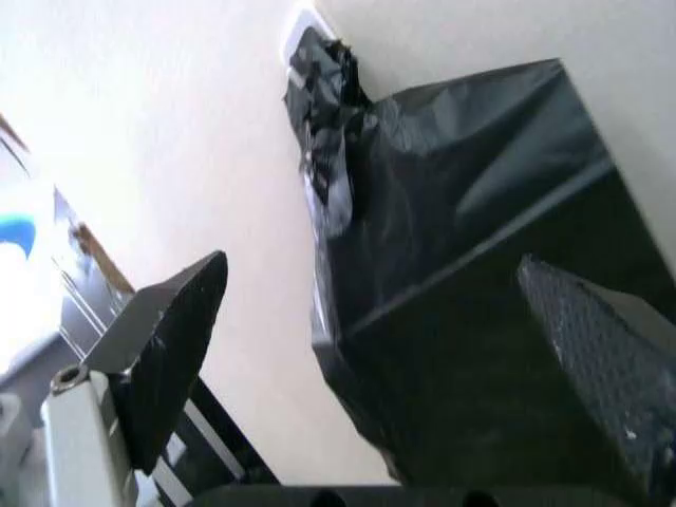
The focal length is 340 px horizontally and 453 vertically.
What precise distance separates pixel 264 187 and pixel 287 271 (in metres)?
0.089

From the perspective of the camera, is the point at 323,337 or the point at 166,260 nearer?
the point at 323,337

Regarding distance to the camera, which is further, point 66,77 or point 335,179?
point 66,77

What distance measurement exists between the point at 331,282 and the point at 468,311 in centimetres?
11.2

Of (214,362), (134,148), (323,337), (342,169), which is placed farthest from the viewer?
(214,362)

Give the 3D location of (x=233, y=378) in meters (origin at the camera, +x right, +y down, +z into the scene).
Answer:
(-0.191, 0.180, 0.660)

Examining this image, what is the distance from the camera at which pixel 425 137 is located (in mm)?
219

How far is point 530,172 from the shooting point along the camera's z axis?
190 mm

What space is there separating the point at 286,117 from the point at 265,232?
129 mm

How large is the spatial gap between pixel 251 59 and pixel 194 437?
0.981 meters

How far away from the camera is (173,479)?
994mm

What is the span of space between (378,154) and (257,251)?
26.8 cm

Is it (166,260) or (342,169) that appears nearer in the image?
(342,169)

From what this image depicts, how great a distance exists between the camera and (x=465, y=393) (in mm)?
250

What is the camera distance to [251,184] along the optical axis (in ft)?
1.374

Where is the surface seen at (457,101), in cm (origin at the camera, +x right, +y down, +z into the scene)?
(7.5, -6.9, 20.7)

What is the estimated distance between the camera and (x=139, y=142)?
502 millimetres

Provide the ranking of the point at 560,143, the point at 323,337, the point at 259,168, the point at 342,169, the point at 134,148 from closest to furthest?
1. the point at 560,143
2. the point at 342,169
3. the point at 323,337
4. the point at 259,168
5. the point at 134,148

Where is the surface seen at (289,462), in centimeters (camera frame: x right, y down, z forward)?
(-8.7, 31.5, 69.1)

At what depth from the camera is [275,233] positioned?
1.424 ft

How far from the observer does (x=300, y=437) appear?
2.046 feet

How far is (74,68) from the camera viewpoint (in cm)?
50.3

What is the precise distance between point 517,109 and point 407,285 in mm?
109
